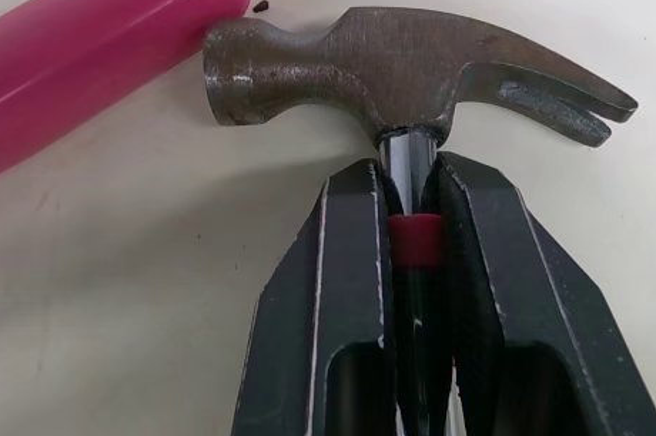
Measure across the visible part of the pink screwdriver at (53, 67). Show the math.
Physical span: about 2.3 cm
Edge pixels: (19, 5), (83, 120)
Apparent span = sqrt((83 - 19)^2 + (120 - 5)^2) = 132 px
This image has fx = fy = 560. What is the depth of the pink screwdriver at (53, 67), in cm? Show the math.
Depth = focal length * physical span / apparent span = 560 * 2.3 / 132 = 9.8 cm
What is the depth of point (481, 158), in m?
0.102
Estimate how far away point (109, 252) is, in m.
0.097
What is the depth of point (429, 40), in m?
0.101
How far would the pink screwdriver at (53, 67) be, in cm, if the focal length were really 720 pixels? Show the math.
Depth = focal length * physical span / apparent span = 720 * 2.3 / 132 = 12.5 cm
